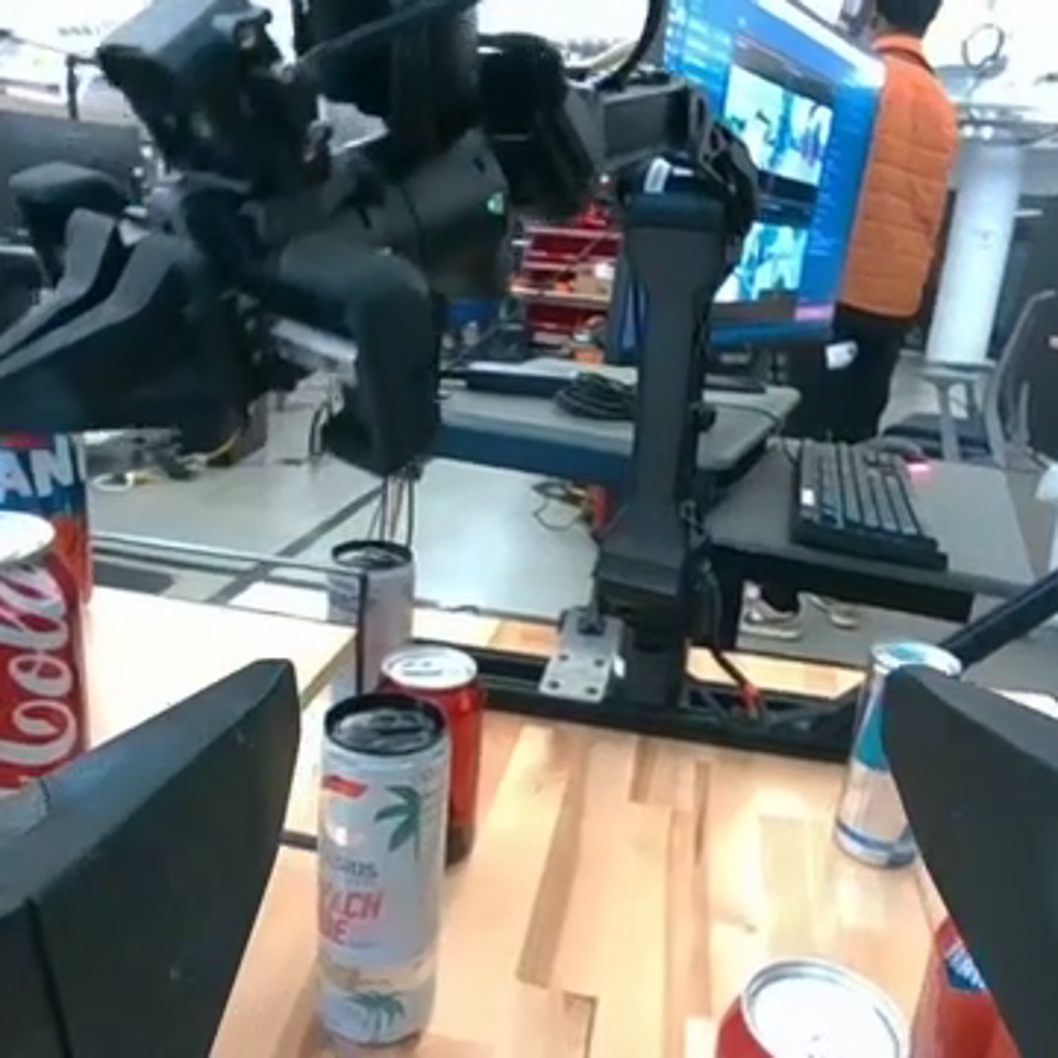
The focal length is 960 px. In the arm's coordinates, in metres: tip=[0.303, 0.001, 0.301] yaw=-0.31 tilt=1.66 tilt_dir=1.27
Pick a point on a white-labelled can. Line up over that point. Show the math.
White-labelled can: at (386, 730)
Spot straight below the gripper: below the picture
Offset right in the picture ≈ -0.050 m
Offset up in the picture ≈ 0.272 m
Picture right, in the arm's axes = (cos(yaw), sin(yaw)) = (cos(-0.31), sin(-0.31)) = (0.952, -0.305)
Picture up, in the arm's axes = (-sin(yaw), cos(yaw)) = (0.305, 0.952)
Move = offset right * picture right + offset up * picture up = -0.050 * (0.952, -0.305) + 0.272 * (0.305, 0.952) = (0.035, 0.274) m
Goal = tip + move = (0.303, 0.001) + (0.035, 0.274) = (0.338, 0.275) m
Distance to move = sqrt(0.035^2 + 0.274^2) = 0.276 m
Lined up before the move (within 0.02 m)? 0.276 >= 0.02, so no
